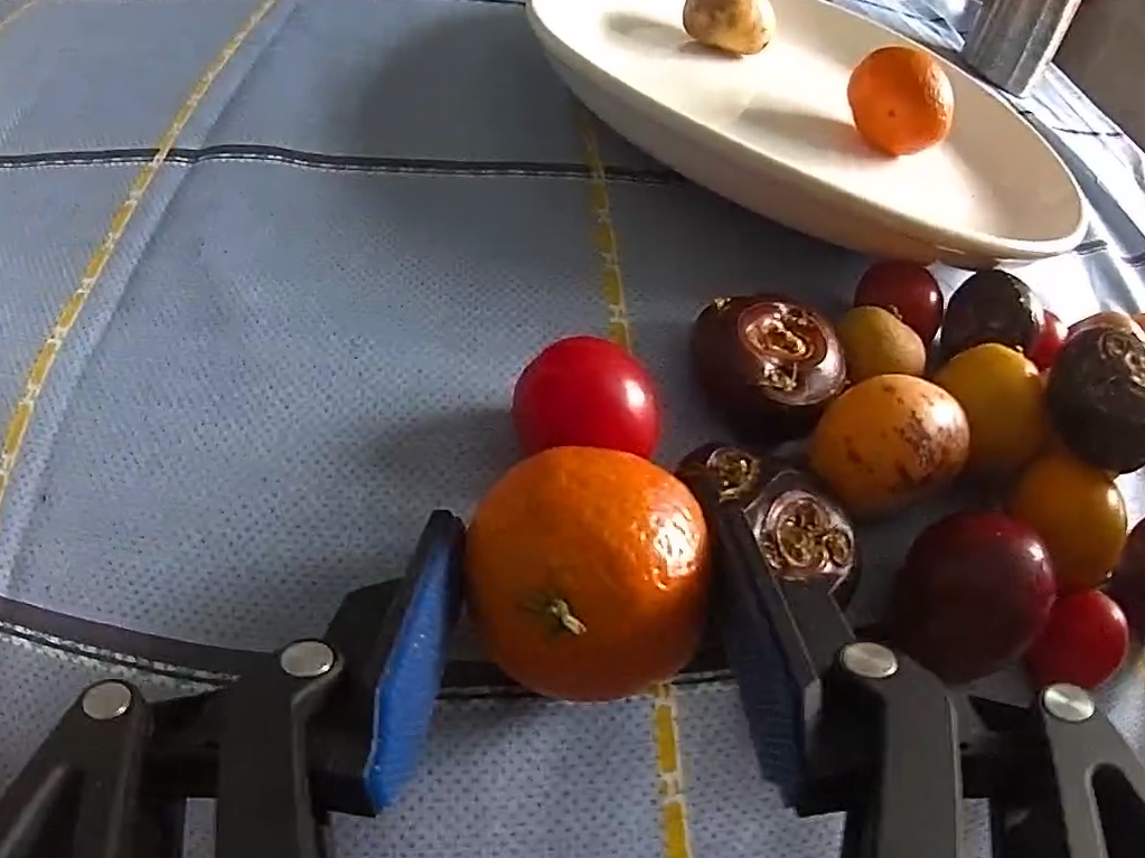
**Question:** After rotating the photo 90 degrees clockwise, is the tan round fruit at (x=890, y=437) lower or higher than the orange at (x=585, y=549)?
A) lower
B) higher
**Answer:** A) lower

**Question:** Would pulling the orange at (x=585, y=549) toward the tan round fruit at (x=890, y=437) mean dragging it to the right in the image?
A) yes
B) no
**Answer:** A) yes

